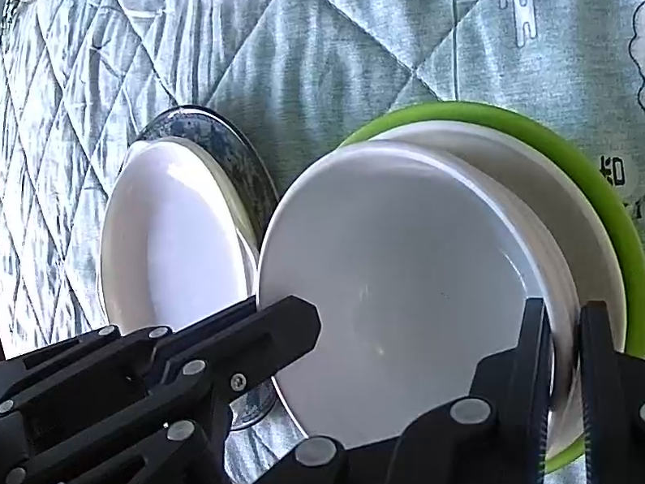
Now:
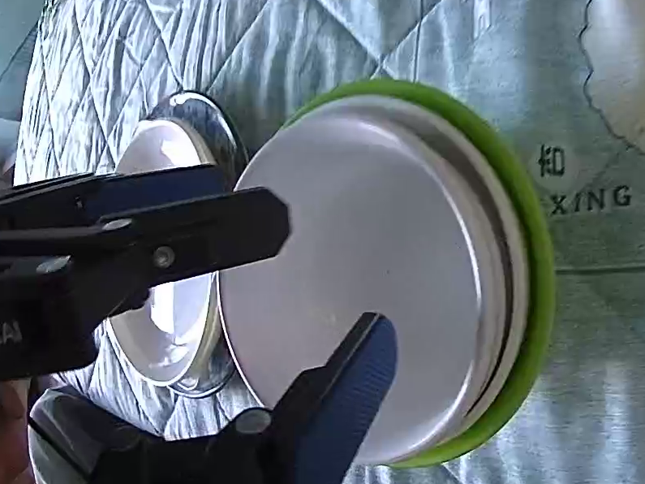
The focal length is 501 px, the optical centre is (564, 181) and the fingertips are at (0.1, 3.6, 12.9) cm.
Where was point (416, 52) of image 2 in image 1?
[454, 60]
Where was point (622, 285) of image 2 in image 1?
out of view
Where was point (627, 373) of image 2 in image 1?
out of view
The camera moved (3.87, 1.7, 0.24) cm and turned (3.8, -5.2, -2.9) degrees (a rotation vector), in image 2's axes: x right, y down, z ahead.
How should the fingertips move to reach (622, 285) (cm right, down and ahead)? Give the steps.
In image 1: out of view, so can't triangulate
Estimated depth ≈ 17.0 cm
Right of the camera = (x − centre x) × depth / focal length = (622 − 564) × 17.0 / 501 = 2.0 cm
Down from the camera = (y − centre y) × depth / focal length = (285 − 181) × 17.0 / 501 = 3.5 cm
From the fingertips = (right, down, depth) − fingertips = (2.0, 3.5, 17.0) − (0.1, 3.6, 12.9) = (1.9, -0.1, 4.1) cm
Between the fingers? no
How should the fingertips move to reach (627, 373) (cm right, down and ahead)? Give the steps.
In image 1: out of view, so can't triangulate
Estimated depth ≈ 16.6 cm
Right of the camera ≈ 2.2 cm
Down from the camera ≈ 6.8 cm
From the fingertips = (right, down, depth) − fingertips = (2.2, 6.8, 16.6) − (0.1, 3.6, 12.9) = (2.1, 3.2, 3.7) cm
Between the fingers? no
